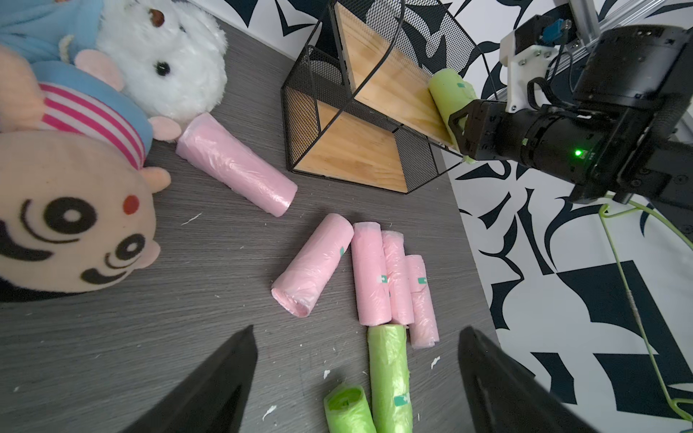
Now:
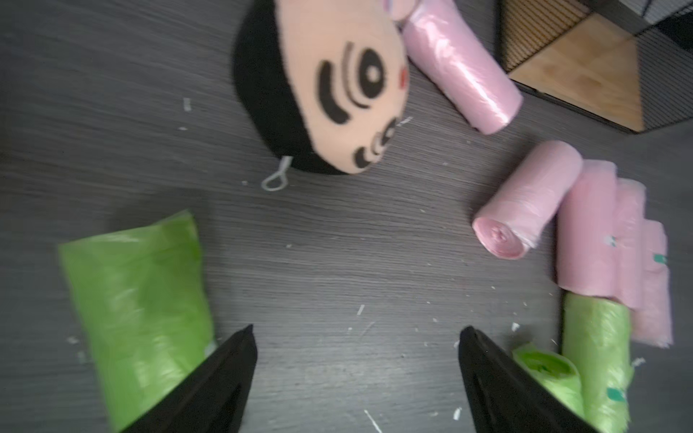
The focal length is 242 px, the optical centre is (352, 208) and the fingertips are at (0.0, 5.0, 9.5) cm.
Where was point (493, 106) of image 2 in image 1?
[274, 196]
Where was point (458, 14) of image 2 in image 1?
[225, 133]
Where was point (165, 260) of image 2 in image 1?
out of view
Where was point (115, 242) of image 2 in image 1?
out of view
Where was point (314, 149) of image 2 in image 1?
[15, 286]
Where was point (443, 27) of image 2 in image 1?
[211, 145]
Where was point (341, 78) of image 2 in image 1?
[23, 228]
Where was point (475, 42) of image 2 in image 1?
[246, 152]
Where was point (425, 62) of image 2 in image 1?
[206, 170]
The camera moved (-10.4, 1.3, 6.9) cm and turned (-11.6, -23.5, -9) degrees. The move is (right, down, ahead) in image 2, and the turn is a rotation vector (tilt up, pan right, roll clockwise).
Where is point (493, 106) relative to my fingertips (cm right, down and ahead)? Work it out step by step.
Same point in image 1: (274, 196)
Lens distortion: small
With the camera's turn undone = (274, 196) rotated by (11.6, 23.5, 9) degrees = (382, 143)
Shift in x = 382 - 493 = -111 px
Pixels from centre = 382 - 352 = 30 px
Depth = (focal length · move right - pixels from centre · move ahead) / shift = (242 · (-10.4) - 30 · 6.9) / (-111) = (-2516.8 - 207) / (-111) = -2723.8 / (-111) = 24.5 cm
Right of the camera ≈ 14.2 cm
Down from the camera ≈ -9.7 cm
Offset = (right, down, depth) - fingertips = (14.2, -9.7, 24.5) - (0.0, 5.0, 9.5) = (14.2, -14.7, 15.0) cm
Between the fingers? no
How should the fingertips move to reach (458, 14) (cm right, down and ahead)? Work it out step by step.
Same point in image 1: (225, 133)
Lens distortion: small
With the camera's turn undone = (225, 133) rotated by (11.6, 23.5, 9) degrees = (345, 75)
Shift in x = 345 - 458 = -113 px
Pixels from centre = 345 - 352 = -7 px
Depth = (focal length · move right - pixels from centre · move ahead) / shift = (242 · (-10.4) - (-7) · 6.9) / (-113) = (-2516.8 - (-48.3)) / (-113) = -2468.5 / (-113) = 21.8 cm
Right of the camera ≈ 9.5 cm
Down from the camera ≈ -16.4 cm
Offset = (right, down, depth) - fingertips = (9.5, -16.4, 21.8) - (0.0, 5.0, 9.5) = (9.5, -21.4, 12.3) cm
Between the fingers? no
